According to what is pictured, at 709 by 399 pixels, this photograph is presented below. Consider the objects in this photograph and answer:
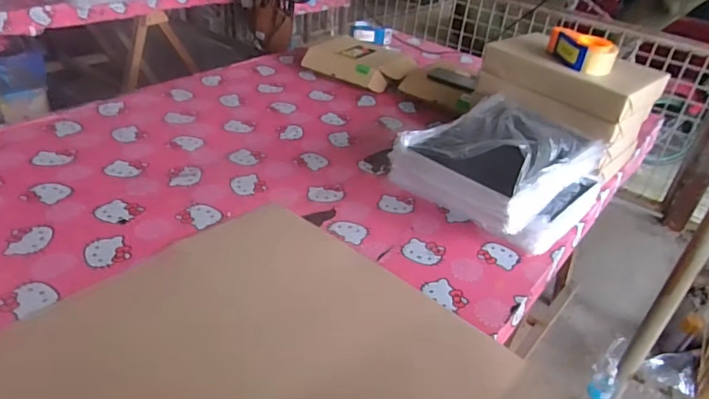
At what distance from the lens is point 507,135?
1.02m

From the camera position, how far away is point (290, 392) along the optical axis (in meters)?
0.66

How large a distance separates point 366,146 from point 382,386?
0.79m

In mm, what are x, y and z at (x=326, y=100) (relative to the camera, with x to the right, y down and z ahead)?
(-81, -306, 1614)

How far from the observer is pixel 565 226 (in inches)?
41.17

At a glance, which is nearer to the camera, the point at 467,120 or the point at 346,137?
the point at 467,120

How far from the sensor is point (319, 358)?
0.70 meters

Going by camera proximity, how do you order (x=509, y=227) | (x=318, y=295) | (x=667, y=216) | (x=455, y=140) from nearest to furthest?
(x=318, y=295)
(x=509, y=227)
(x=455, y=140)
(x=667, y=216)

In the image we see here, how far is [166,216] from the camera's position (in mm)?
1049

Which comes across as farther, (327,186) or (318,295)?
(327,186)

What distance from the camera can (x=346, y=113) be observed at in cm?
154.7

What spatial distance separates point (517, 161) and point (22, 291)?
0.89 metres

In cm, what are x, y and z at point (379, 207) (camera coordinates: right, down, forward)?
(6.1, 1.9, 112.0)

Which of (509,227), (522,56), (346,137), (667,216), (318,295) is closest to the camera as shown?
(318,295)

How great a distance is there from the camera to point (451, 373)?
736mm

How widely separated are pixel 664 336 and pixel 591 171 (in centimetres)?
132.9

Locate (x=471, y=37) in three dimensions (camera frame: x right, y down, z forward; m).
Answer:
(0.504, -0.683, 2.157)

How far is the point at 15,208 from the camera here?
1.04m

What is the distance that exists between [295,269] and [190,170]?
18.27 inches

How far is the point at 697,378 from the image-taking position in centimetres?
174.7

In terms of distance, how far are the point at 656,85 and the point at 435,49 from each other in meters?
1.07

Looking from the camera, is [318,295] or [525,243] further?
[525,243]

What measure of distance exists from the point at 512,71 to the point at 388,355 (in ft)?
2.80
